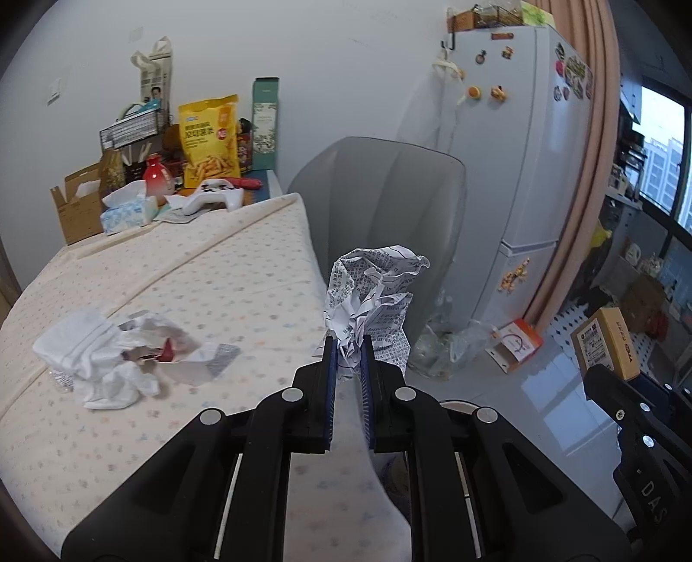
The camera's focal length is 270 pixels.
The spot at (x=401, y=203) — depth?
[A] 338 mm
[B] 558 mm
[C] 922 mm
[B]
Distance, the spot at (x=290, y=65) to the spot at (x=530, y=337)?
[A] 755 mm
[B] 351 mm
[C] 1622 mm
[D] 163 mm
[C]
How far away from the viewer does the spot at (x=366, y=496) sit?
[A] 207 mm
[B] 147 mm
[B]
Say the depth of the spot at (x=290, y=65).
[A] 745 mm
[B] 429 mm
[A]
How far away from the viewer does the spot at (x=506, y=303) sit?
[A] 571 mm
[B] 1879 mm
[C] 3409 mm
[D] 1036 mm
[D]
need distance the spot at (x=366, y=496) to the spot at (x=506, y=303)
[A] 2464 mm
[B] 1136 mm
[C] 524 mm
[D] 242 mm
[B]
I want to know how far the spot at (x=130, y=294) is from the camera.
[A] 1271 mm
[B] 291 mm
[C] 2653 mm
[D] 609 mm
[B]
